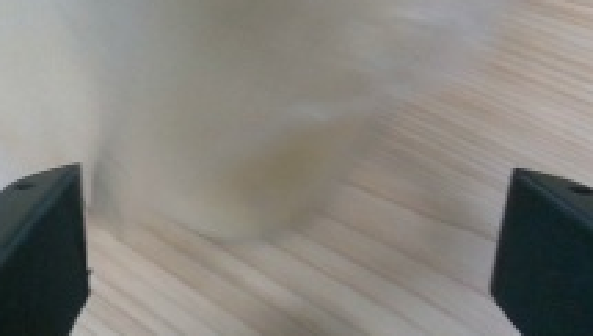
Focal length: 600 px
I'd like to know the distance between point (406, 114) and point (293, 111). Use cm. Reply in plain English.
The direct distance between point (406, 114) and point (293, 111) works out to 3.2 centimetres.
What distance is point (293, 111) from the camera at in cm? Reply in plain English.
Relative to the camera, point (293, 111) sits at a depth of 17.5 centimetres.
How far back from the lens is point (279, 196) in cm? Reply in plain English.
The distance from the camera to point (279, 196) is 16.3 centimetres.
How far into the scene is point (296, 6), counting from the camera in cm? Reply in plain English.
Judging by eye, point (296, 6) is 19.1 centimetres from the camera.
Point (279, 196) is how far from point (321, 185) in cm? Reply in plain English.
The estimated distance from point (279, 196) to point (321, 185) is 1.2 centimetres.
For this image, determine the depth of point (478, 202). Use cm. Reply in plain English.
The range from the camera to point (478, 202) is 16.0 centimetres.
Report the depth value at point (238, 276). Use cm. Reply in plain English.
The z-distance from the camera to point (238, 276) is 15.3 centimetres.
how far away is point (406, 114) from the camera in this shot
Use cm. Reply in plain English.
Point (406, 114) appears at a camera distance of 17.3 centimetres.
